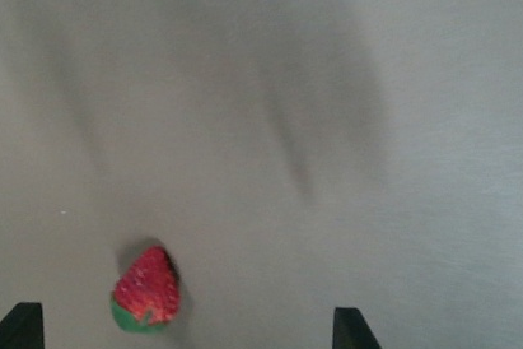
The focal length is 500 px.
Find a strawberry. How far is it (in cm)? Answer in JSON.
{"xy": [146, 292], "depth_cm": 22.7}
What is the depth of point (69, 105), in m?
0.233
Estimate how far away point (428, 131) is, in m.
0.193
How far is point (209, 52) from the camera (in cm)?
21.0
